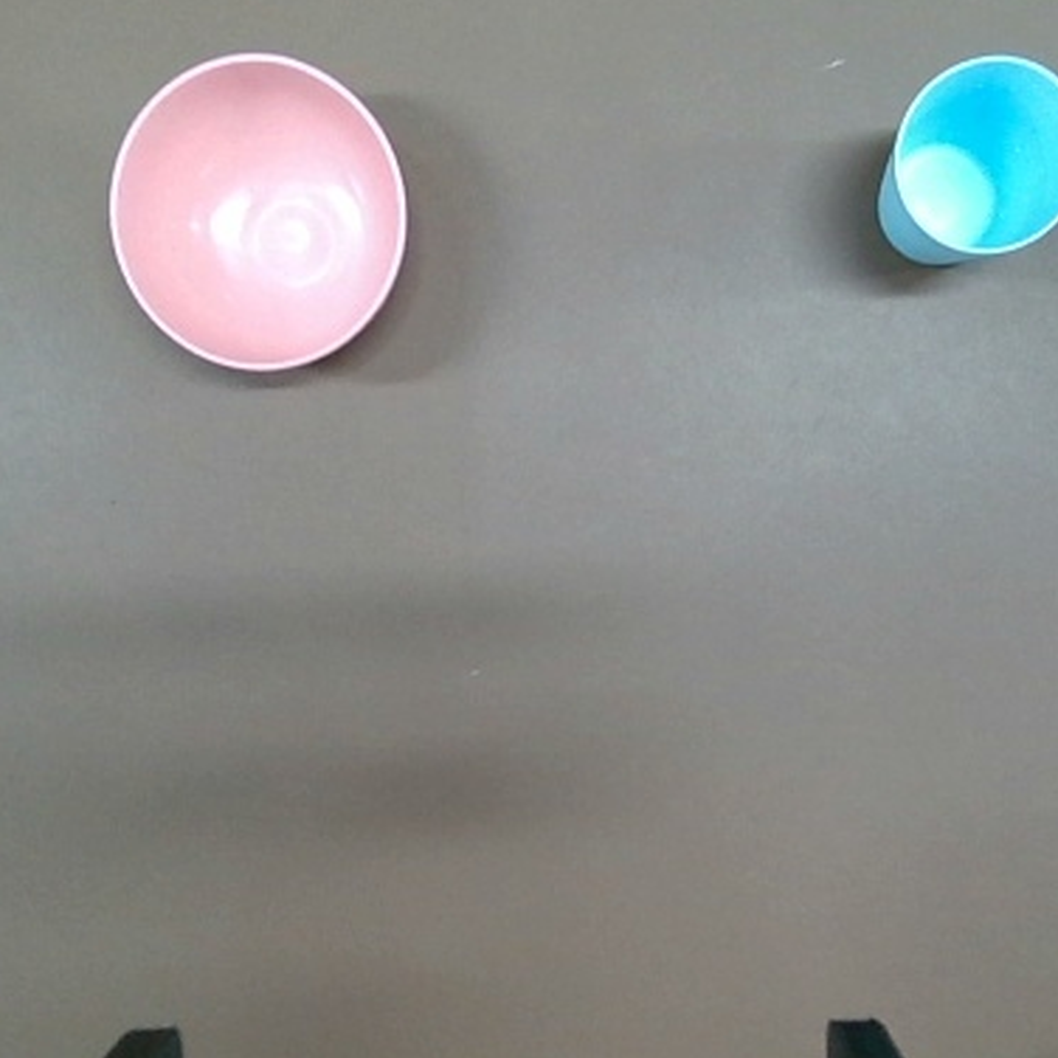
Exceeds 9 cm in width: the pink bowl?
Yes.

